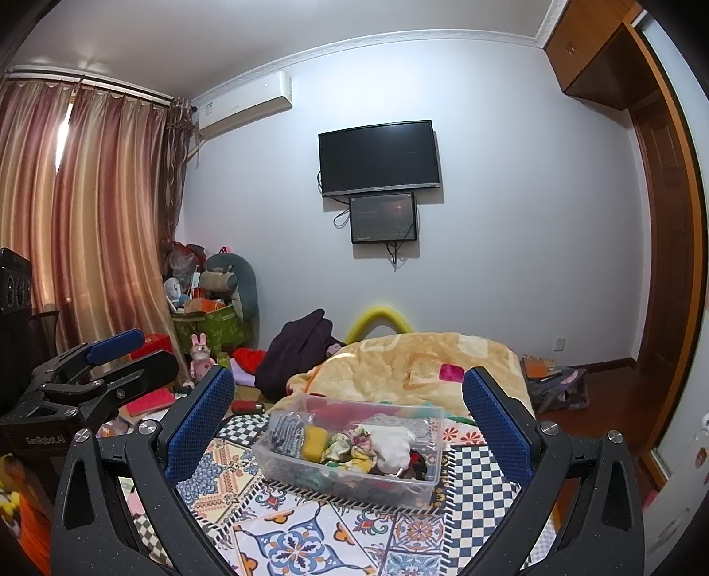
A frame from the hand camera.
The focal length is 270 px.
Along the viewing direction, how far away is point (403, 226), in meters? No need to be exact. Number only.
1.55
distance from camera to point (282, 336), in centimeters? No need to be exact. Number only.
119
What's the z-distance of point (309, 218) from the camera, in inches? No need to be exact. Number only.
70
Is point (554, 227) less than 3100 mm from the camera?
yes
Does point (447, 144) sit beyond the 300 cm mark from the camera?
no
